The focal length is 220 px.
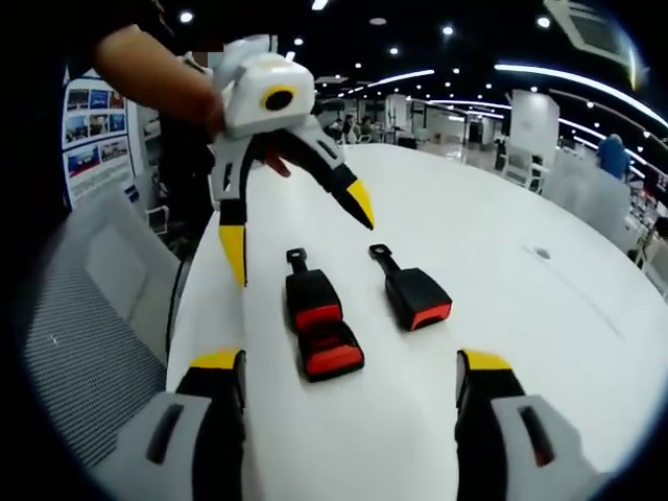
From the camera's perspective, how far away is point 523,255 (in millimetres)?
307

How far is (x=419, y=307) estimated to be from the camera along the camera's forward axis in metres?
0.193

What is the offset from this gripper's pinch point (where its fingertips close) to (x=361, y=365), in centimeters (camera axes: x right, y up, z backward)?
(1.2, -3.3, -4.4)

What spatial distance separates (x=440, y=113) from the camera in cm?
478.0

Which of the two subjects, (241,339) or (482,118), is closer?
(241,339)

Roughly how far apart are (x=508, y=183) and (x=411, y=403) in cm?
107.5

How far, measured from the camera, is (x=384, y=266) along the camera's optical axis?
0.951ft

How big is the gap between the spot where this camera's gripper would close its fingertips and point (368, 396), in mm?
63

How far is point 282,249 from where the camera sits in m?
0.340

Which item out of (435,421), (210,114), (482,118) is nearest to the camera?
(435,421)

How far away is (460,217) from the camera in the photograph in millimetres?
430

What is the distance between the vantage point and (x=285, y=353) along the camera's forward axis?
18.9cm

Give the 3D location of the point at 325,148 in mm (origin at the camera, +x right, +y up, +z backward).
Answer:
(-17, 99, -189)

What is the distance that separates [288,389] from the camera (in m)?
0.158

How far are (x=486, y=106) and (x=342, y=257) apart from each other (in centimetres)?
663.1

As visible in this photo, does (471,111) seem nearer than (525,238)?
No

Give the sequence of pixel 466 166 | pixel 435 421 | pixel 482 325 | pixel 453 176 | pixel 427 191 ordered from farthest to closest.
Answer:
pixel 466 166, pixel 453 176, pixel 427 191, pixel 482 325, pixel 435 421

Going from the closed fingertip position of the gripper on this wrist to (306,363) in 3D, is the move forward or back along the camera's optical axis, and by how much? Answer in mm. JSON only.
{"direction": "forward", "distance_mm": 31}

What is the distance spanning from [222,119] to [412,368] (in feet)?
0.945

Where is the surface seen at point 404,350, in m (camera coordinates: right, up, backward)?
(0.058, -0.090, -0.189)

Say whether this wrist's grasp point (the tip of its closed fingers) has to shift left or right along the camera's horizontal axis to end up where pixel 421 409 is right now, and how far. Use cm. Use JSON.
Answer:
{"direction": "right", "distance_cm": 6.0}

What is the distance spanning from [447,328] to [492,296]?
0.302 ft

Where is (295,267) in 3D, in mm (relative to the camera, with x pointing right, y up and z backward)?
(-64, -17, -294)

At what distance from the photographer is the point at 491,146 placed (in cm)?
413.4

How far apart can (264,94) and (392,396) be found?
256mm

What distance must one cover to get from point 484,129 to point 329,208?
6.184 meters

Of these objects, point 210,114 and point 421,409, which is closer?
point 421,409
